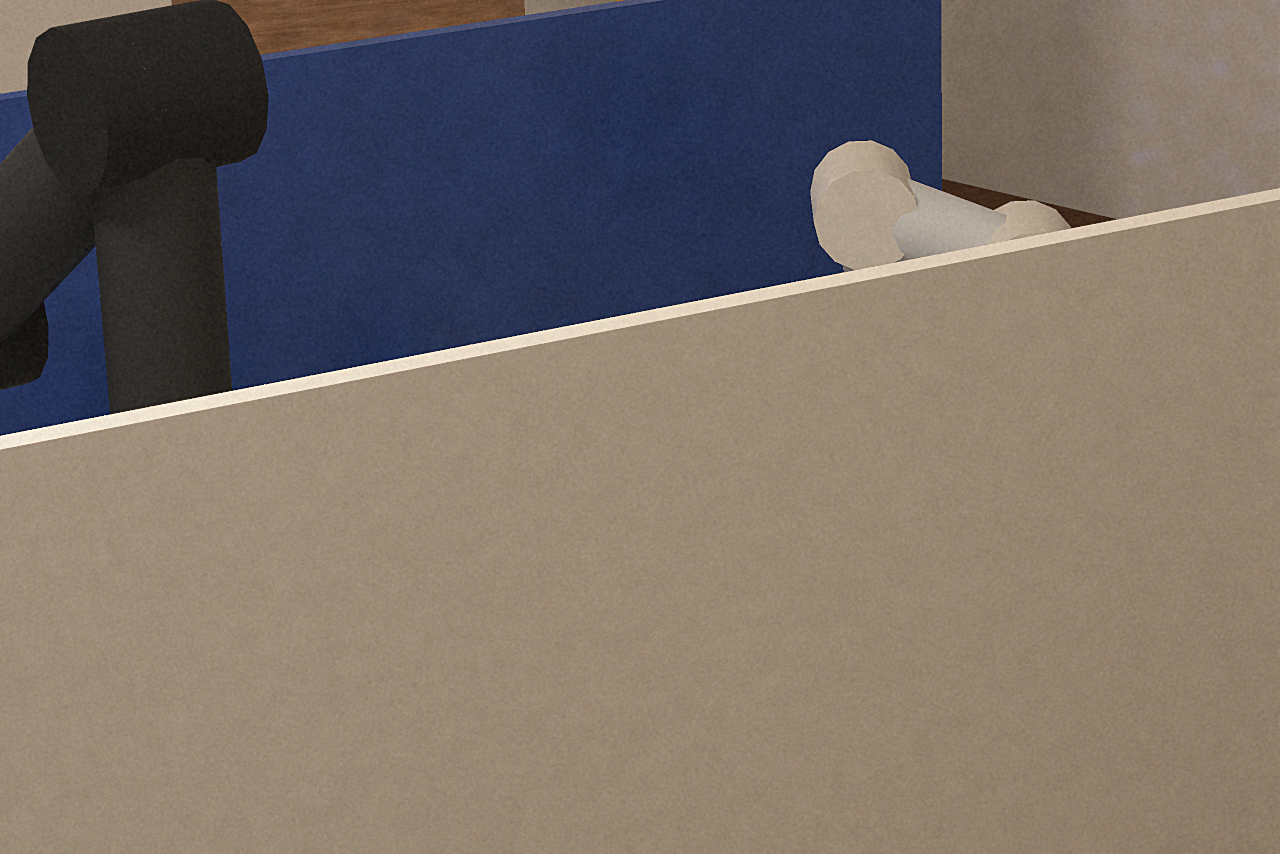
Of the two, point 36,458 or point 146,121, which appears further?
point 146,121

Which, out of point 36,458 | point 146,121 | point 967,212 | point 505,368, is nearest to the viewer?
point 36,458

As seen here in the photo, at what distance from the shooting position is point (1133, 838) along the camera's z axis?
2.186 m

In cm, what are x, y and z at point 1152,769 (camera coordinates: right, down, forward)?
(32.2, 21.5, 217.7)

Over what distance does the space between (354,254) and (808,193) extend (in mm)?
453

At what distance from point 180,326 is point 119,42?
7.22 inches

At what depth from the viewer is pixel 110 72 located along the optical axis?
206.9 centimetres

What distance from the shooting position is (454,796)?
1.937 meters

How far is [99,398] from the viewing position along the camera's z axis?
2.905 metres

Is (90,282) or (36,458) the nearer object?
(36,458)

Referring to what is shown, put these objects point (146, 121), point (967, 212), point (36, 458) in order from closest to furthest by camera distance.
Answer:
point (36, 458) < point (146, 121) < point (967, 212)

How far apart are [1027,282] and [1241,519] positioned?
0.243 meters

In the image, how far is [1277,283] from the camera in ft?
6.929

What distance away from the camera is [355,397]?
1836 millimetres

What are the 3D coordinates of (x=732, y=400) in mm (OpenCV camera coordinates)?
(52, -15, 1949)

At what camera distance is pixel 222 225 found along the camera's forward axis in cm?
291.3

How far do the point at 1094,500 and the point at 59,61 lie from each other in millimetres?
681

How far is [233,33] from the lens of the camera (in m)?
2.121

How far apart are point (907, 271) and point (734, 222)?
3.854ft

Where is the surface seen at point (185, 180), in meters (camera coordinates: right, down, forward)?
(-0.279, -0.151, 2.122)

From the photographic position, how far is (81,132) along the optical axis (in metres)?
2.095

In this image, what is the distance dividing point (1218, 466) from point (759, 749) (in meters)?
0.346
